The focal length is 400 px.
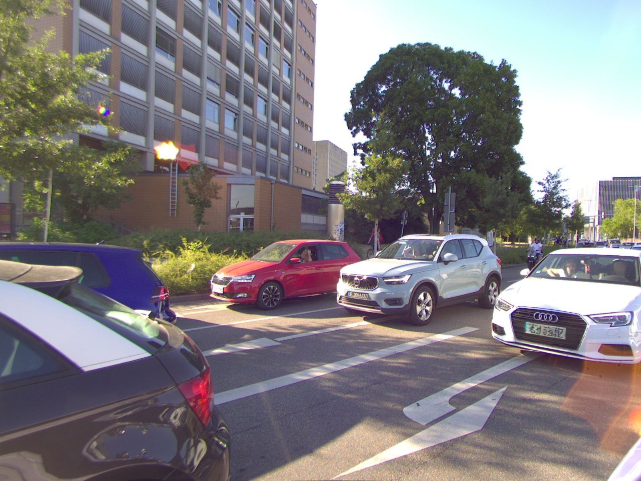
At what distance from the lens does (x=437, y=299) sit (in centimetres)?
716

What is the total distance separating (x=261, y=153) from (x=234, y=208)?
23.6m

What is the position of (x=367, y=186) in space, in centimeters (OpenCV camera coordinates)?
(180, -194, 1486)

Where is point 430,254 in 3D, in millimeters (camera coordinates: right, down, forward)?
(2254, 271, 7996)

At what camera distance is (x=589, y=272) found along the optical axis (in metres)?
6.31

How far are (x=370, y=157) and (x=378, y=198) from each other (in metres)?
1.61

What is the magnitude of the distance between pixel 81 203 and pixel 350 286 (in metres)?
25.2

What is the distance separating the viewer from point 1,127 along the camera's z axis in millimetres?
7984

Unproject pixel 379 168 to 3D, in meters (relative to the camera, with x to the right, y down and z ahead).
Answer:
(2.32, -2.68, 15.35)

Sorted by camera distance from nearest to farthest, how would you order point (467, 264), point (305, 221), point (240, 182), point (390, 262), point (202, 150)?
point (390, 262)
point (467, 264)
point (240, 182)
point (305, 221)
point (202, 150)

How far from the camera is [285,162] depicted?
2279 inches

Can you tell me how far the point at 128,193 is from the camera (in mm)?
26052

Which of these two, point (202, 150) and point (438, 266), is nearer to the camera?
point (438, 266)

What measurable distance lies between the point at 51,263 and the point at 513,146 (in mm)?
34991

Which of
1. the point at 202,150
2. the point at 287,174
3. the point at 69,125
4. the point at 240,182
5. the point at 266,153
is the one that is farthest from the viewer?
the point at 287,174

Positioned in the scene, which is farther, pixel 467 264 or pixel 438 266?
pixel 467 264

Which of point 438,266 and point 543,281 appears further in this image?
point 438,266

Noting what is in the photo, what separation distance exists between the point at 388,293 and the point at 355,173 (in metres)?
9.23

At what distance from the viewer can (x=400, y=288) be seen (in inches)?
267

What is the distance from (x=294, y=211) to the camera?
32.0 meters

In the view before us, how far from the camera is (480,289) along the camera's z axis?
832 cm

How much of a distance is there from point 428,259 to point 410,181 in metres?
28.0

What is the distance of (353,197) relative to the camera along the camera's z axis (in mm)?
15250
